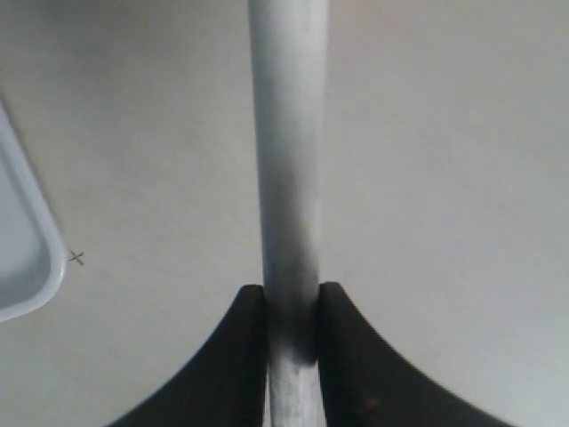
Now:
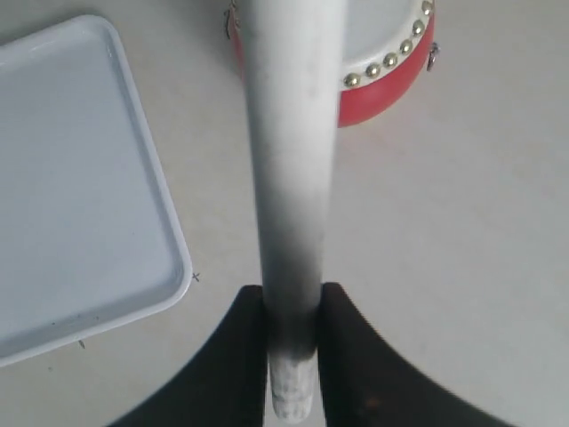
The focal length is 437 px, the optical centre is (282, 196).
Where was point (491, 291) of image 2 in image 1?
[531, 283]
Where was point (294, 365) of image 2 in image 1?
moved
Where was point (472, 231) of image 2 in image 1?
[512, 191]
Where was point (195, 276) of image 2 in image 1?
[76, 257]
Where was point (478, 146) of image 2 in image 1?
[540, 44]
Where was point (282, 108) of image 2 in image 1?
moved
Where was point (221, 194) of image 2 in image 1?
[105, 128]
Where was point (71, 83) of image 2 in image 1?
out of view
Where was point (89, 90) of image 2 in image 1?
out of view
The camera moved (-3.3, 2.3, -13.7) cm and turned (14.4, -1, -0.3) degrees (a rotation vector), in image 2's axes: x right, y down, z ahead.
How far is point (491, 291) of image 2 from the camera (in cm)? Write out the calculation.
Match in image 1: (531, 283)
Lens distortion: small
Without the rotation = (531, 283) rotated by (-14.4, 1, 0.3) degrees = (563, 409)
Parallax in y = 409 - 291 = 118 px
Pixels from centre = 409 - 196 = 213 px
Depth = (focal length * move down - pixels from centre * move ahead) / parallax = (437 * 2.3 - 213 * (-13.7)) / 118 = (1005.1 - (-2918.1)) / 118 = 3923.2 / 118 = 33.2 cm
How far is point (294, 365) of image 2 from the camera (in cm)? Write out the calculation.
Match in image 1: it moved, so can't triangulate
Depth ≈ 12.0 cm
